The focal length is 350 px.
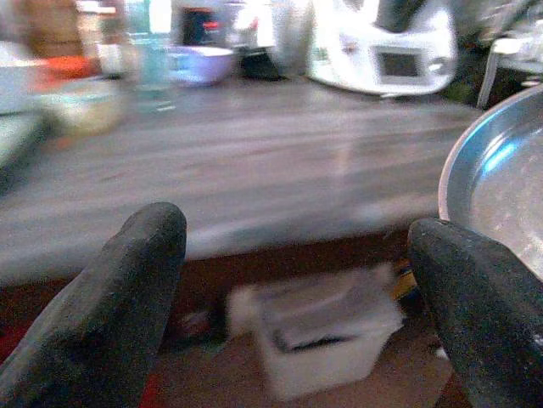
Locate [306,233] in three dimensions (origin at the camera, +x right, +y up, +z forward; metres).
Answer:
(0.025, -0.022, 0.265)

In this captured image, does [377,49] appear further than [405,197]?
Yes

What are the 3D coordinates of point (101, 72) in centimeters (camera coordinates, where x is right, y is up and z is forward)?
(-33.2, 25.2, 65.9)

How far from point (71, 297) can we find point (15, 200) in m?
0.253

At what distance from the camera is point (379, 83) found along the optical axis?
0.662 metres

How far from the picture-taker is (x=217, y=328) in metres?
0.945

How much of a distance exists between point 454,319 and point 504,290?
0.016 m

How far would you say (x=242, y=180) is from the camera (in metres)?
0.316

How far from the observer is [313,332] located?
74.4cm

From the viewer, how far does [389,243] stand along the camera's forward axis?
0.990 ft

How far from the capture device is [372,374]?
36.28 inches

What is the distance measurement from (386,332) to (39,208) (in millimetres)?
737

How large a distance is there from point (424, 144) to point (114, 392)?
46.0cm

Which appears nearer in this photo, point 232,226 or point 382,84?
point 232,226

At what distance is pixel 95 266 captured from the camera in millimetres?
68

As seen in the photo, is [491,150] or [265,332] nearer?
[491,150]

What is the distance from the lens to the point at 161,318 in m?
0.085

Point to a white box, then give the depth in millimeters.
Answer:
[322,331], 749 millimeters
